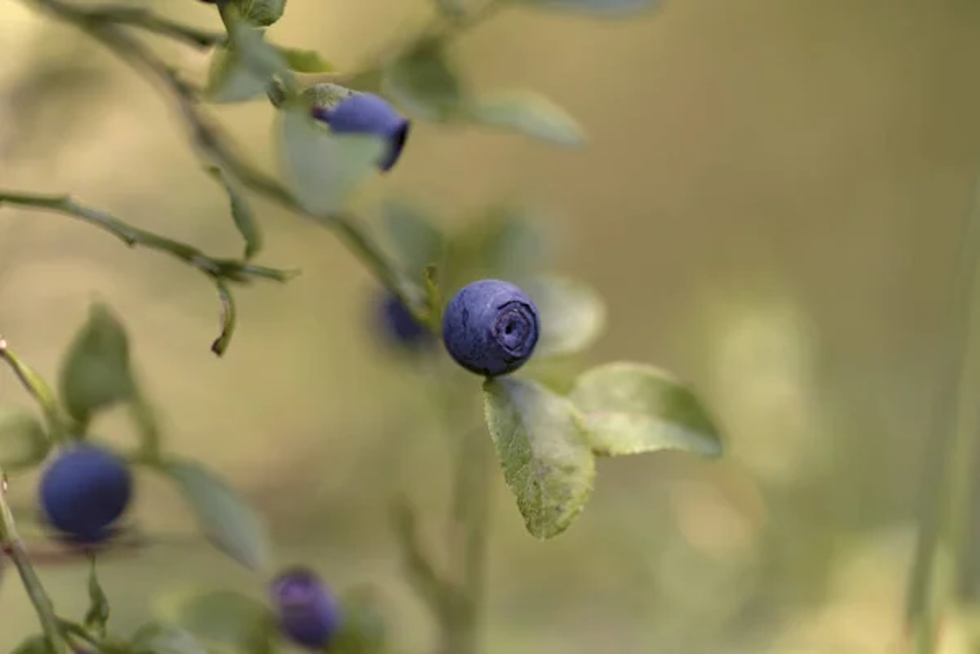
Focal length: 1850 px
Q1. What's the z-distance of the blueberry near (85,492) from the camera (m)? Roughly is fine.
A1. Around 0.16 m.

